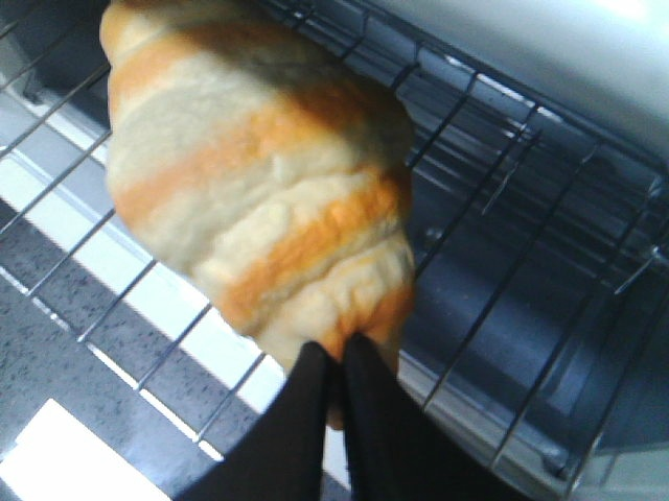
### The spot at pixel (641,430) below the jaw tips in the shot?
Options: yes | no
yes

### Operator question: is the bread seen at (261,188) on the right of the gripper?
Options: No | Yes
No

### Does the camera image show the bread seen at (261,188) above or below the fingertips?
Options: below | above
above

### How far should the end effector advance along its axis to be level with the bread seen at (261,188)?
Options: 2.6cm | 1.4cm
1.4cm

